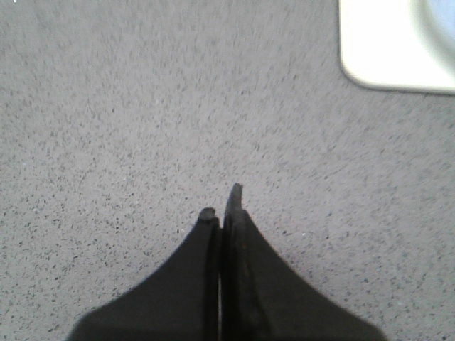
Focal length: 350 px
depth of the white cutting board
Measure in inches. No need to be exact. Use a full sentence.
From the viewpoint of this photo, the white cutting board is 15 inches away.
